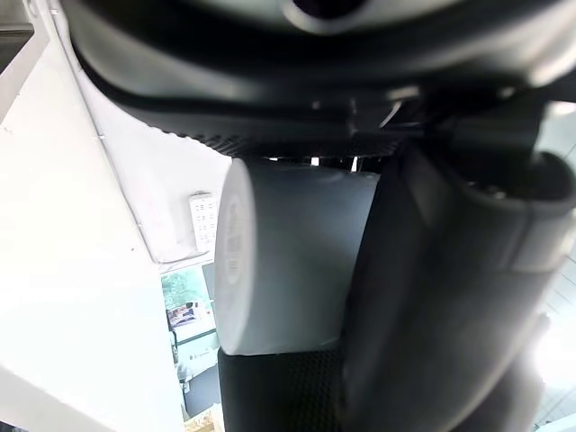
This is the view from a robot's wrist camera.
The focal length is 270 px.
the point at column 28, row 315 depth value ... 21.8 centimetres.
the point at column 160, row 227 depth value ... 83.6 centimetres.
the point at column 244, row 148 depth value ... 7.3 centimetres.
